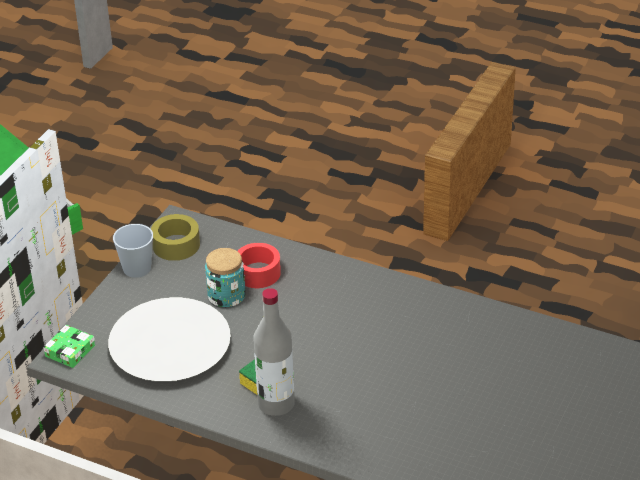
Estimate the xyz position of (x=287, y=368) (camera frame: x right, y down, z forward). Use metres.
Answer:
(-0.065, 0.257, 3.208)

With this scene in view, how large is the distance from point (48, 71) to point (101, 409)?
1683 millimetres

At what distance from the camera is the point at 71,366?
339.7 cm

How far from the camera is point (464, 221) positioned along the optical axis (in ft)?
16.092

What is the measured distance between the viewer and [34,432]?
416.8 cm

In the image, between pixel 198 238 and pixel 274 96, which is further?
pixel 274 96

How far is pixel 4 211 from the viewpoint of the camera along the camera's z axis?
3.750 meters

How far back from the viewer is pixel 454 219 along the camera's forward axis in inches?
190.22

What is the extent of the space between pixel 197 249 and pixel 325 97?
1846mm

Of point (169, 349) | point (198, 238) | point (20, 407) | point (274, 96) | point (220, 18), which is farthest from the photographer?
point (220, 18)

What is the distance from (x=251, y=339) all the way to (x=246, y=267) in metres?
0.189

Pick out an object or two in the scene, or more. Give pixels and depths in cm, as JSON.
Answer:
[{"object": "box", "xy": [69, 346], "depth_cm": 340.8}]

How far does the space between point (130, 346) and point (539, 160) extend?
6.841ft

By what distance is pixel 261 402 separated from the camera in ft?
10.732

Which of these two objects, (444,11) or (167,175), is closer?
(167,175)

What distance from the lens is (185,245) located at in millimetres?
3641

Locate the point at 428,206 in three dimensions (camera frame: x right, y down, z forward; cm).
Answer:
(32.4, -10.0, 478.0)

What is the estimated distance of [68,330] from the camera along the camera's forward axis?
344.6 cm
